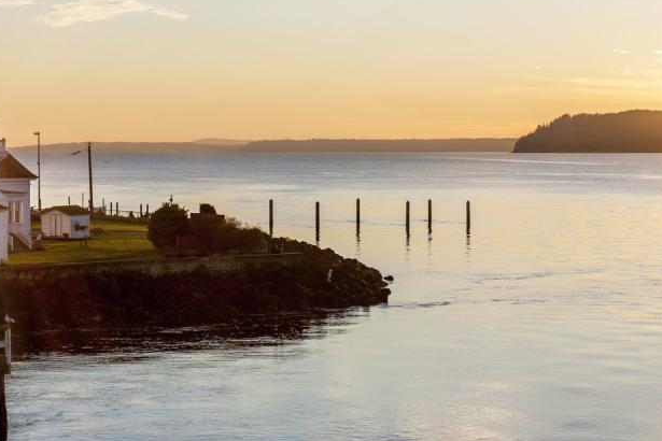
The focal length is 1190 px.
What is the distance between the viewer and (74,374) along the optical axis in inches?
1817

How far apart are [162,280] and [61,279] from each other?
18.9 feet

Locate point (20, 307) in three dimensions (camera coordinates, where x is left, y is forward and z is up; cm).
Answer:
(1465, 5645, -409)

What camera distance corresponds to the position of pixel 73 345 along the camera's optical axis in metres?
52.8

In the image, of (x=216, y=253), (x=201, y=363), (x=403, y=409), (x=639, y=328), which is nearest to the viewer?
(x=403, y=409)

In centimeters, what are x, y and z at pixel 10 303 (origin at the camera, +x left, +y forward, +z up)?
(1508, 5617, -392)

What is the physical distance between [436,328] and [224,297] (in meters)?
12.0

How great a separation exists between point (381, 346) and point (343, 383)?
8.62 m

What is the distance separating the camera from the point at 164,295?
61871mm

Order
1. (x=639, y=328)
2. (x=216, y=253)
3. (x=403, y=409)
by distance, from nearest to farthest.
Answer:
(x=403, y=409) < (x=639, y=328) < (x=216, y=253)

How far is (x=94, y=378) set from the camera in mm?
45611

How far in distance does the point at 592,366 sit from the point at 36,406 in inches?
883

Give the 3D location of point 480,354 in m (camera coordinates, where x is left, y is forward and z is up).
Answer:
(-6.56, 52.12, -5.88)

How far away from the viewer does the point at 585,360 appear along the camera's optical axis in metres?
50.3

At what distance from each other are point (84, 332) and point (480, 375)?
64.6ft

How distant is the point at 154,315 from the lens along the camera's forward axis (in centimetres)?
5994

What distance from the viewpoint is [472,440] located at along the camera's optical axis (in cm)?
3703

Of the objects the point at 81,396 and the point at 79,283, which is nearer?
the point at 81,396

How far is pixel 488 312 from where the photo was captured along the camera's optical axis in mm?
65310

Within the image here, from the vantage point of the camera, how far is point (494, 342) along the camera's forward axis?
55296mm

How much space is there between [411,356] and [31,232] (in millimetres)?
31536

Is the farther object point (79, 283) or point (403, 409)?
point (79, 283)

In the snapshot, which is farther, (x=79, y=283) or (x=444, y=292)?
(x=444, y=292)
